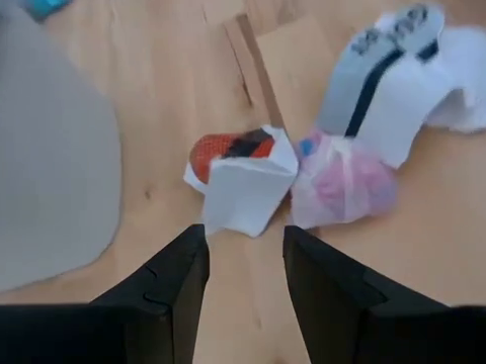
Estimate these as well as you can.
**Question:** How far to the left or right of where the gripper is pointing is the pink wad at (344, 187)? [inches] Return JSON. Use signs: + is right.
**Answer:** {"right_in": 2.0}

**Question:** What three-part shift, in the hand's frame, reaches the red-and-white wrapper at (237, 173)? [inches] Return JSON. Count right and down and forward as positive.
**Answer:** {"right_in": 0.0, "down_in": -0.1, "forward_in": 2.6}

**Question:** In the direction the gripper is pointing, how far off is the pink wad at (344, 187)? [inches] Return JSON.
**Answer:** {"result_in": 2.0}

